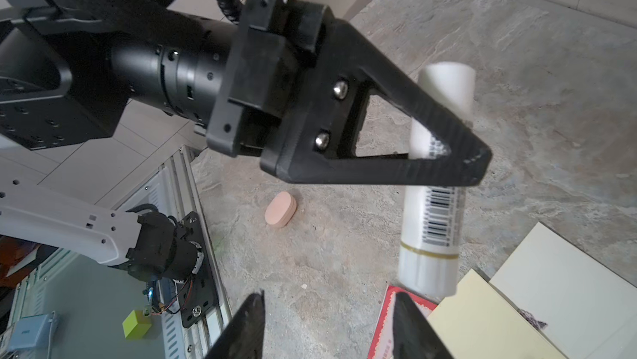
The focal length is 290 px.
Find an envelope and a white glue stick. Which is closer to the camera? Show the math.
Envelope: pixel (608, 327), depth ≈ 28.4 cm
White glue stick: pixel (434, 204), depth ≈ 12.0 cm
Compare the depths: 12.0 < 28.4
Closer: white glue stick
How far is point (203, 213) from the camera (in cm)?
60.7
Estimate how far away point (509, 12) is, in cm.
51.4
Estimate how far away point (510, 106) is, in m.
0.432
